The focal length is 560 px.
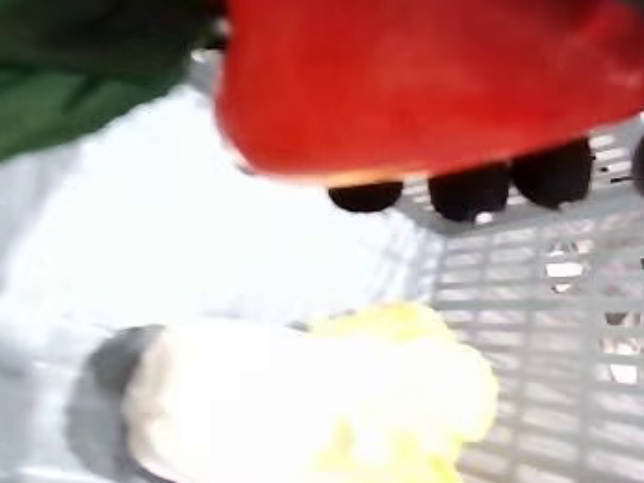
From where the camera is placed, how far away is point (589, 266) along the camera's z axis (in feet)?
0.95

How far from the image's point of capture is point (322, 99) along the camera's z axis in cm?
7.9

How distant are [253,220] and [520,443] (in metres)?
0.18

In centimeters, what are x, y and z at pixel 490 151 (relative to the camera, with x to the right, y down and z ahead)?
(2.6, -1.4, 8.2)

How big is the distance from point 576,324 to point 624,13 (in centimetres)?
24.9

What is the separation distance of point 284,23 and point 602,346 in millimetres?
258

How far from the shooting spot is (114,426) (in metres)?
0.27

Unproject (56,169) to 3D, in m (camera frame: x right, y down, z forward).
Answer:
(-0.112, -0.032, 0.269)

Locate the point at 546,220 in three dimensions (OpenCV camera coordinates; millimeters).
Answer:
(136, -12, 323)

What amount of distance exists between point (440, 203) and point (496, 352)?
21.7cm

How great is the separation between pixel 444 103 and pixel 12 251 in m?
0.23

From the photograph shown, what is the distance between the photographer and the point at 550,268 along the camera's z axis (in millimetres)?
311

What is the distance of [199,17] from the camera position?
0.08 m

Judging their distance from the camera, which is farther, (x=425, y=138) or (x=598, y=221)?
(x=598, y=221)

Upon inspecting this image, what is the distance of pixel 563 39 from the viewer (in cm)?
7.1

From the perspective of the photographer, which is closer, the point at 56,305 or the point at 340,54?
the point at 340,54

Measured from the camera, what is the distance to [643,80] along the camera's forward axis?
0.242ft

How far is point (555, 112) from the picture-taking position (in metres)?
0.08

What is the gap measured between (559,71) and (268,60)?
0.134 ft

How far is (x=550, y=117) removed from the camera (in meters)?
0.08
